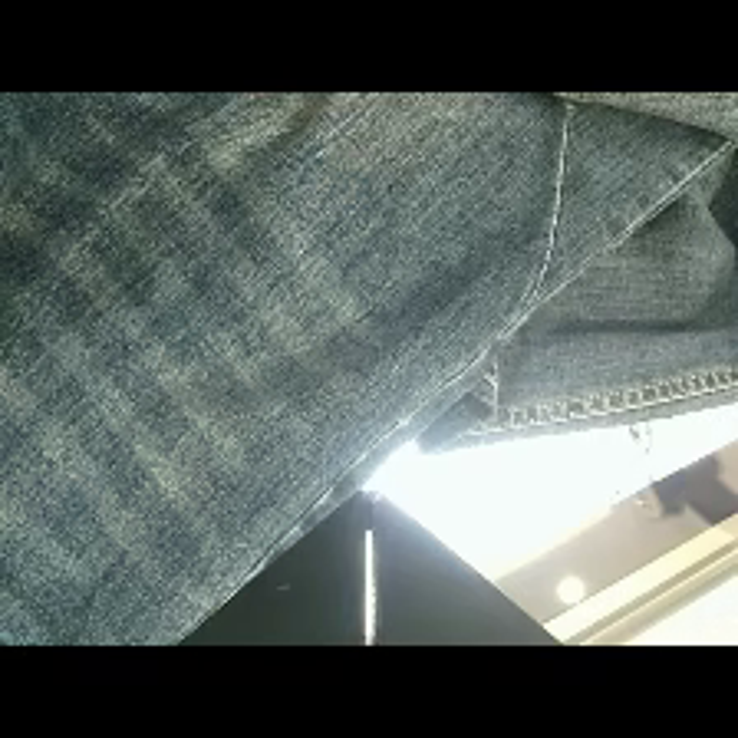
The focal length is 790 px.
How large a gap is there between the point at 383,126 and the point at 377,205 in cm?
2.9

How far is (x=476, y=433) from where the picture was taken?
1.064 feet

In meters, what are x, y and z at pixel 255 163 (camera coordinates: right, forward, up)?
(-0.031, 0.279, 0.077)

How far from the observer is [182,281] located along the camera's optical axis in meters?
0.277

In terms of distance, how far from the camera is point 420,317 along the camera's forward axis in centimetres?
29.2

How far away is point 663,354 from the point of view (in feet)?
1.166

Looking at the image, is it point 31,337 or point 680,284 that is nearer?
point 31,337

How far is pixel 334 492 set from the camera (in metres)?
0.279

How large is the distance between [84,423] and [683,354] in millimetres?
259

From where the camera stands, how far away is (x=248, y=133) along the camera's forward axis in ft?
0.913

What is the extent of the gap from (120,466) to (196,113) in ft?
0.410

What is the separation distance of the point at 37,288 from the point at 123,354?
0.115 feet

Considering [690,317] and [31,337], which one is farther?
[690,317]

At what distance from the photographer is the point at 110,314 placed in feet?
0.887

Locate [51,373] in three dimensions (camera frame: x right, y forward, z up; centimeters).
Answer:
(-9.8, 26.5, 0.3)

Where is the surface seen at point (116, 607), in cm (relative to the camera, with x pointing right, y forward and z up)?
(-7.8, 27.2, -7.8)

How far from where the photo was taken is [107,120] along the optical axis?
0.264 meters

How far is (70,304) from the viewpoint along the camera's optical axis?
26.6 cm

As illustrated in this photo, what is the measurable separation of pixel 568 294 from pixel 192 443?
168 mm

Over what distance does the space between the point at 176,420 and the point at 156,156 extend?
9.1 centimetres
